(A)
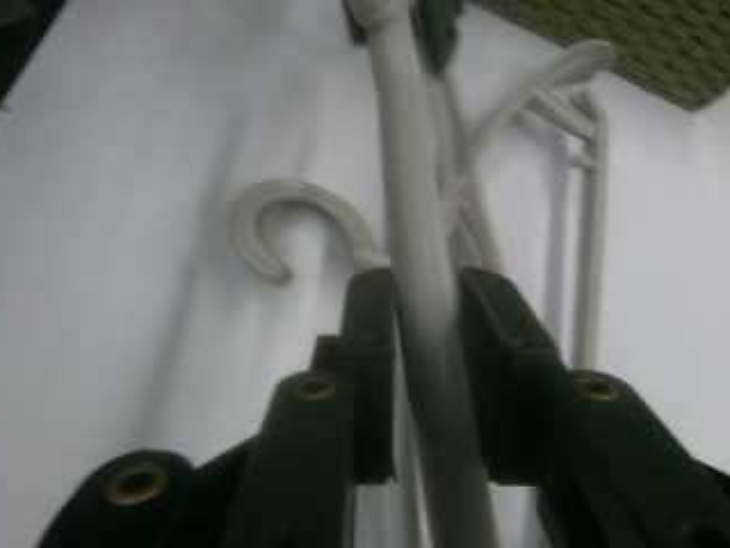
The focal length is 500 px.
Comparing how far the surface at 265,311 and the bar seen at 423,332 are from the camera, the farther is the surface at 265,311.
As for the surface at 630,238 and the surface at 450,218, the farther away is the surface at 630,238.
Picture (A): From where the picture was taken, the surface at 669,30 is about 35 centimetres away.
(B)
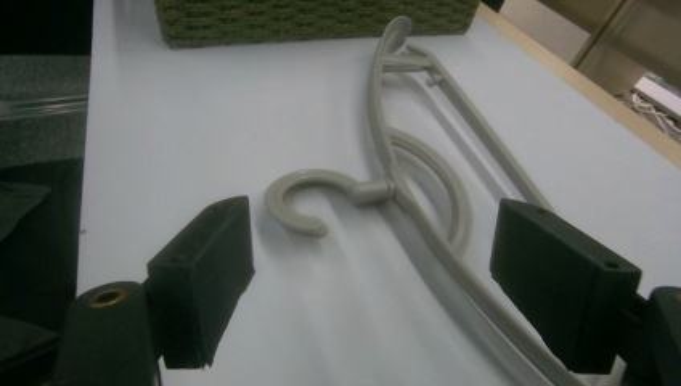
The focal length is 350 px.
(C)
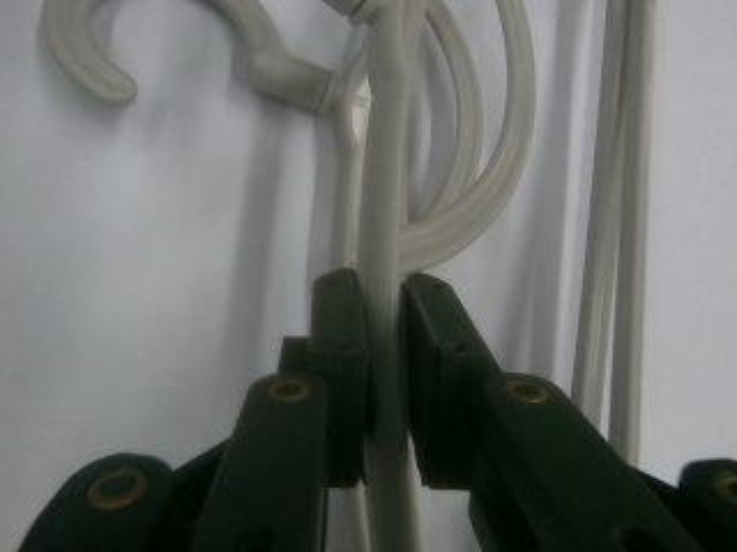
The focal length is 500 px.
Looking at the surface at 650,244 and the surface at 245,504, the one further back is the surface at 650,244.
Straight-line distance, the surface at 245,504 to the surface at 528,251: 16 centimetres.
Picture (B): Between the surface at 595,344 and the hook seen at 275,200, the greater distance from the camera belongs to the hook seen at 275,200.
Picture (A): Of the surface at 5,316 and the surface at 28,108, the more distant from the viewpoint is the surface at 28,108.
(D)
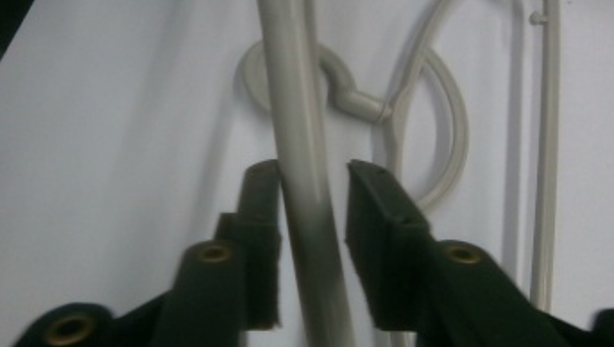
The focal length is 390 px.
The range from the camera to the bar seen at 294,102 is 10 centimetres.
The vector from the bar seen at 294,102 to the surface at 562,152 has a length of 25 centimetres.
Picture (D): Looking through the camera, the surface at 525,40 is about 30 centimetres away.
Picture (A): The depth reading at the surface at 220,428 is 20 centimetres.
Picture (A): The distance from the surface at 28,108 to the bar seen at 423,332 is 22 centimetres.
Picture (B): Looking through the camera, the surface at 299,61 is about 36 centimetres away.
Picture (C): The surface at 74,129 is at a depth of 13 centimetres.
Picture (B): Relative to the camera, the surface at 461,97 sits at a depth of 32 centimetres.
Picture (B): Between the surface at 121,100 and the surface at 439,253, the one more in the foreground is the surface at 439,253.
